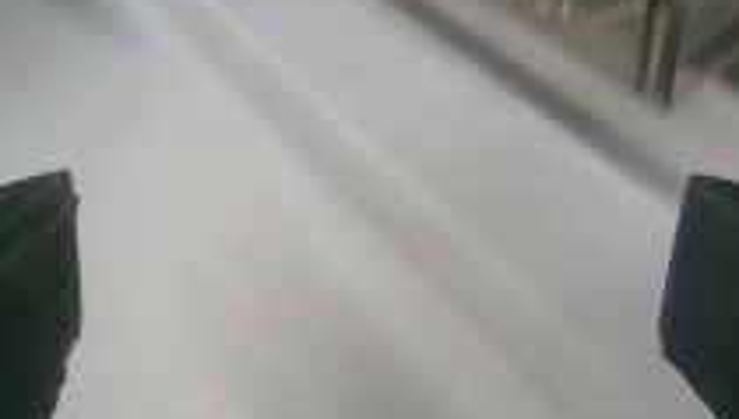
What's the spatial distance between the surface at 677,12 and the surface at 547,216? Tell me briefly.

Looks like 9.7 cm.

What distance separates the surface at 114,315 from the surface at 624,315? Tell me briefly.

approx 14.9 cm

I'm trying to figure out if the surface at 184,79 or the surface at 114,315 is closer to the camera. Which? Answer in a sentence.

The surface at 114,315 sits closer.

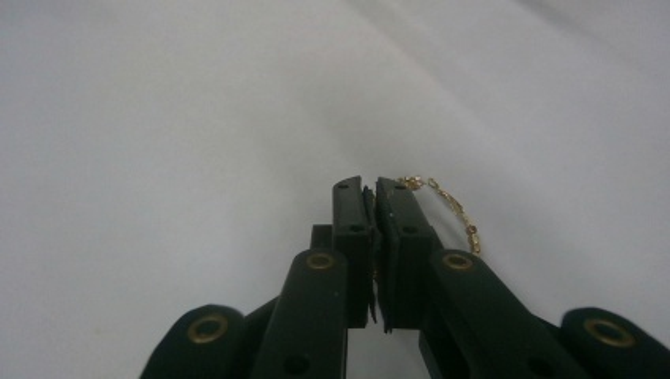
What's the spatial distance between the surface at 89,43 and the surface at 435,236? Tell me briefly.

Looks like 18.9 cm.

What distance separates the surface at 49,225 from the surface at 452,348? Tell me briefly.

approx 14.8 cm

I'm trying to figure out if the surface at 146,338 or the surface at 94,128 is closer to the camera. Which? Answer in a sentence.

The surface at 146,338 sits closer.

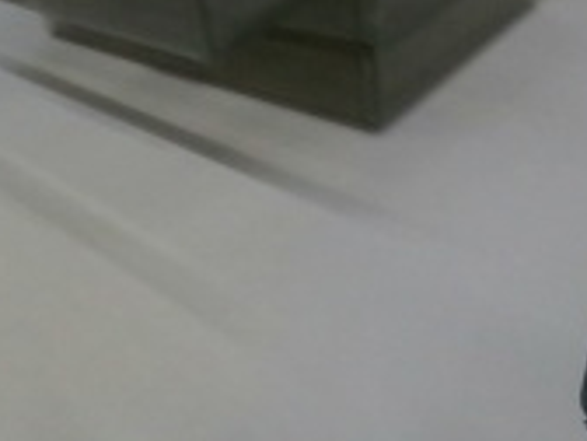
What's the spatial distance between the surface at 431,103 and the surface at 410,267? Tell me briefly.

Looks like 10.3 cm.

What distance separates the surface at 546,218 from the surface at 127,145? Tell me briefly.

approx 17.1 cm

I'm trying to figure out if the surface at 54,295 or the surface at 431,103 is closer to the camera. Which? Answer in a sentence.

The surface at 54,295 sits closer.

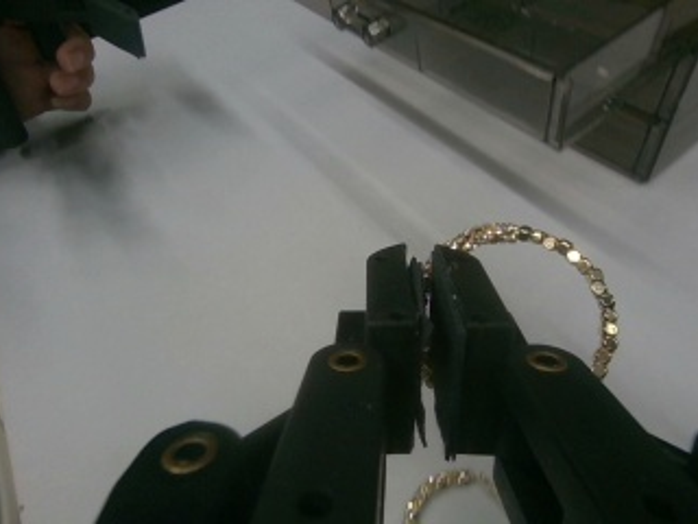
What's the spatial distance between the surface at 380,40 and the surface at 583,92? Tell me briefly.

Looks like 9.8 cm.

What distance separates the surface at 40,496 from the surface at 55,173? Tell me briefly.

approx 22.6 cm

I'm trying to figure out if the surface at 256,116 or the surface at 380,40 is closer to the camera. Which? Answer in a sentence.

The surface at 380,40 sits closer.

